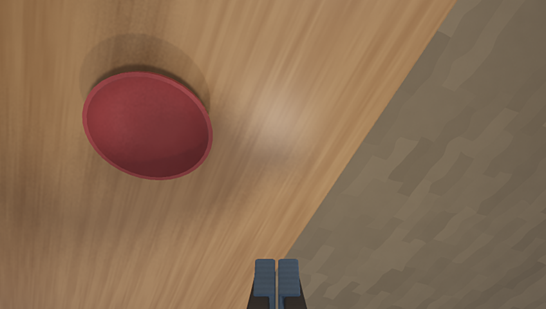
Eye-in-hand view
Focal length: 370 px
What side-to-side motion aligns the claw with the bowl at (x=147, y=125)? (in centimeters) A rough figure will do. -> left by 10 cm
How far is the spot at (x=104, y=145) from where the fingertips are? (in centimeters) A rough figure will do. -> 20 cm
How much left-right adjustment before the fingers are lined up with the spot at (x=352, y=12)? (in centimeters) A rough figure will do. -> right by 5 cm
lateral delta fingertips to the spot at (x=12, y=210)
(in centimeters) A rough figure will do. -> left by 24 cm
